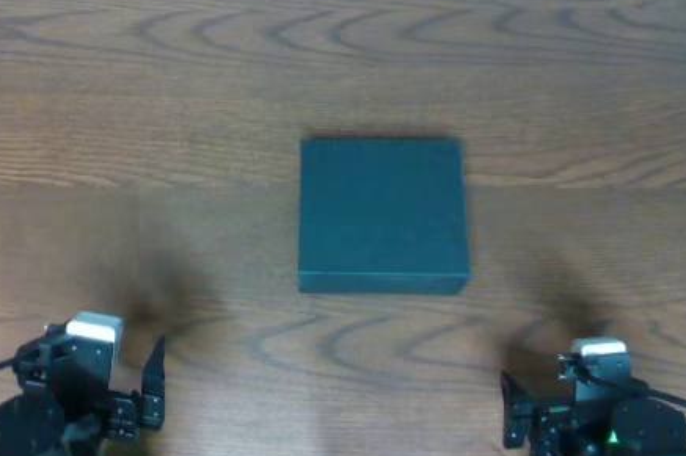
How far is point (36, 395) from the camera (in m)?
0.535
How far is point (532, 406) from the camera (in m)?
0.688
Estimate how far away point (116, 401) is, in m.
0.622
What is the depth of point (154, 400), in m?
0.647
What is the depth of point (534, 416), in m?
0.691
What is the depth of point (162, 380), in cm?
64.0
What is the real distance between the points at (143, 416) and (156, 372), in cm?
5.1
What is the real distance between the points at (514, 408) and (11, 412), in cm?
45.0
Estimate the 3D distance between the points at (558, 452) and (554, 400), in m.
0.051
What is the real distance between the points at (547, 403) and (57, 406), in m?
0.445
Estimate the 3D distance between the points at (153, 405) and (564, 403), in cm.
38.7
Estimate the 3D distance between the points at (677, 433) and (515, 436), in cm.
17.5
